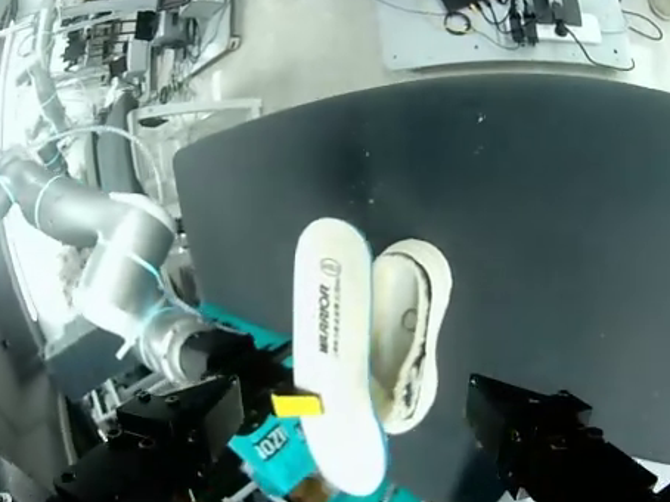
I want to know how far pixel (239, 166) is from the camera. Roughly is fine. ~47 centimetres.
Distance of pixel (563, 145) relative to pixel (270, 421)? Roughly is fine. ~54 centimetres.
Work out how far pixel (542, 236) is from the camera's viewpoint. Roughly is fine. ~22 centimetres.
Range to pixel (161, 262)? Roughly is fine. ~37 centimetres.
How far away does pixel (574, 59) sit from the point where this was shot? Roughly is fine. ~52 centimetres.
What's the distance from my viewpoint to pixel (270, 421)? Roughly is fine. ~45 centimetres.
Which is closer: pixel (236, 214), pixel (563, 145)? Pixel (563, 145).
